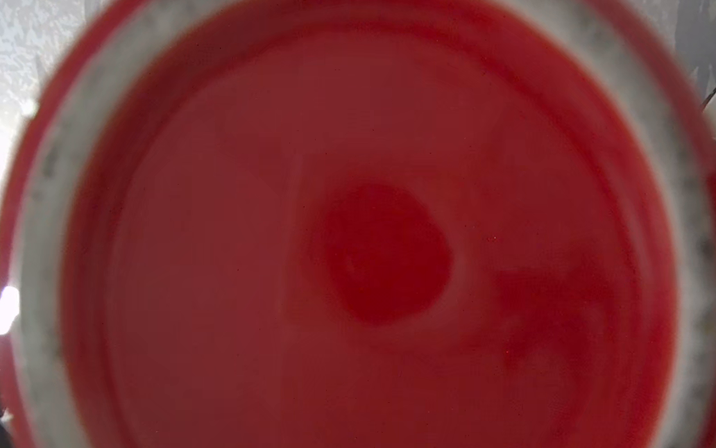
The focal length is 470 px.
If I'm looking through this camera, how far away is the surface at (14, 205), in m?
Estimated at 0.069 metres.
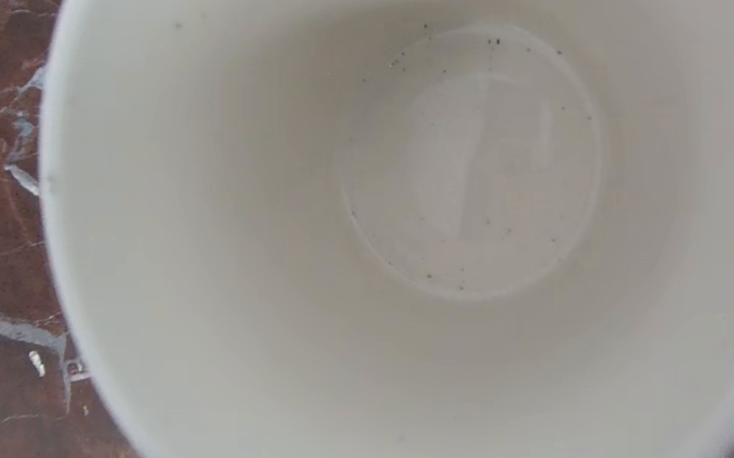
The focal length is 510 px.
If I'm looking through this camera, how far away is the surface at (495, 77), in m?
Estimated at 0.119 metres.
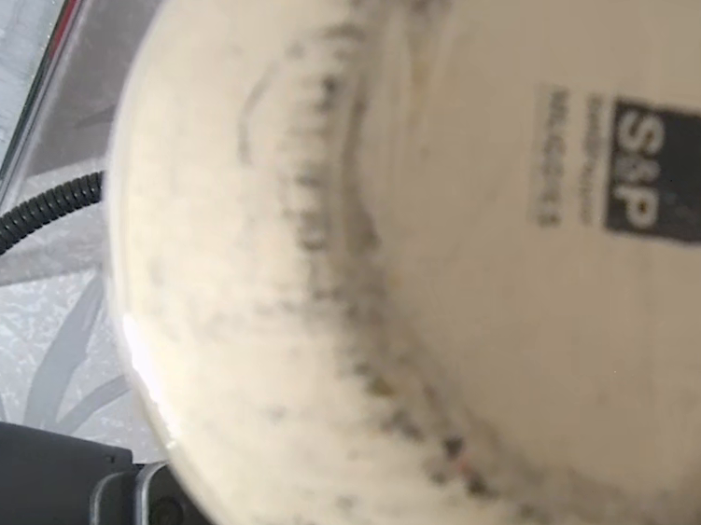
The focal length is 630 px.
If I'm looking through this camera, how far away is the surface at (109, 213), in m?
Estimated at 0.067 metres.
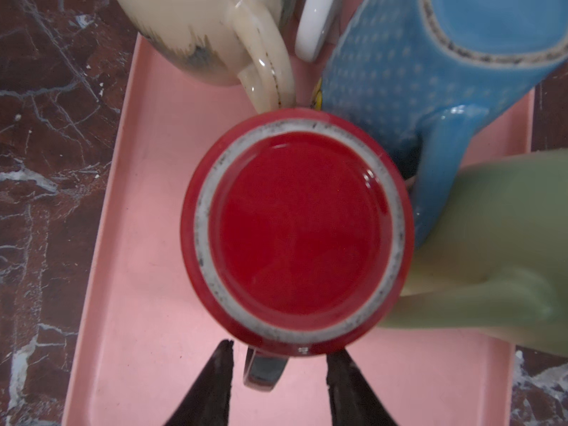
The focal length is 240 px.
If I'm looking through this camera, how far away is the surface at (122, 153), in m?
Estimated at 0.154 metres.
